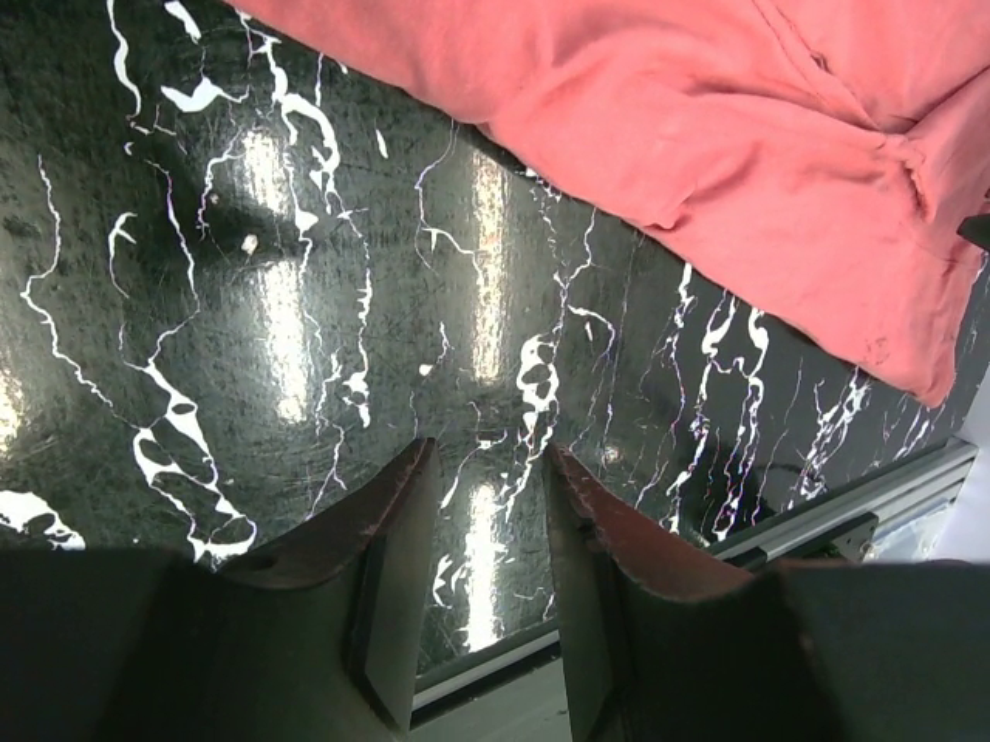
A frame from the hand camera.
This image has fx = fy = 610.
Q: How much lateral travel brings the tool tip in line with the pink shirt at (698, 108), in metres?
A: 0.089 m to the right
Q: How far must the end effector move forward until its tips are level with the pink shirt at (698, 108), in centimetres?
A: 17.8 cm
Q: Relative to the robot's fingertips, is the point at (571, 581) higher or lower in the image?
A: lower
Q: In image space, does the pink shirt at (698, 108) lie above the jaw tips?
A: yes
